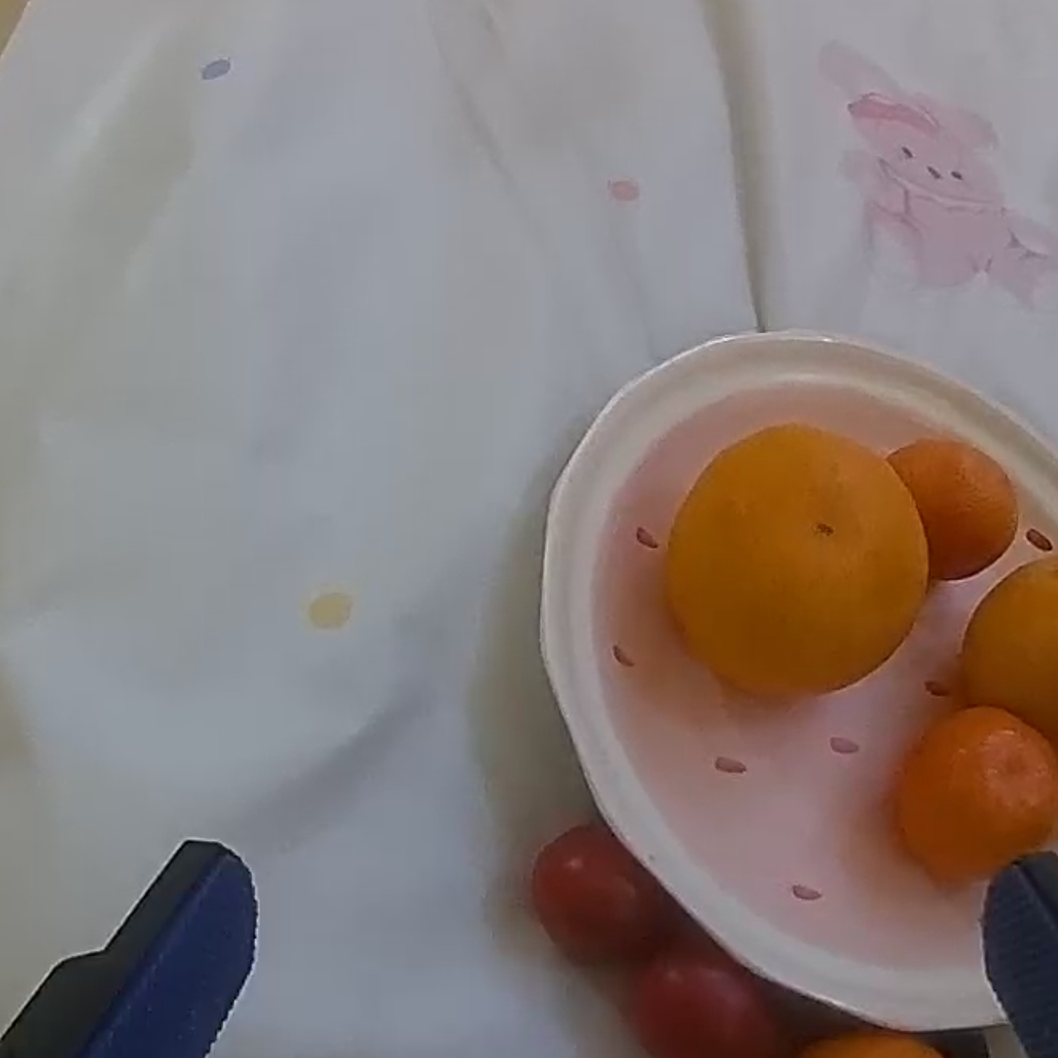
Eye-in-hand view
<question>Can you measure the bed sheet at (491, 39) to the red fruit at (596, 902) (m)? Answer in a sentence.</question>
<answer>The red fruit at (596, 902) lies at a distance from the bed sheet at (491, 39) of about 0.311 m.</answer>
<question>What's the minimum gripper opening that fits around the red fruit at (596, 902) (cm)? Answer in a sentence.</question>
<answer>The span of the red fruit at (596, 902) from edge to edge is 3.1 cm.</answer>
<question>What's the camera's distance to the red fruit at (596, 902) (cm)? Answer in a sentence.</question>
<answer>Relative to the camera, the red fruit at (596, 902) sits at a depth of 19.4 cm.</answer>
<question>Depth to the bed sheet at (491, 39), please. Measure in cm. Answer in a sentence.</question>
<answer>In this image, the depth of the bed sheet at (491, 39) is roughly 33.2 cm.</answer>
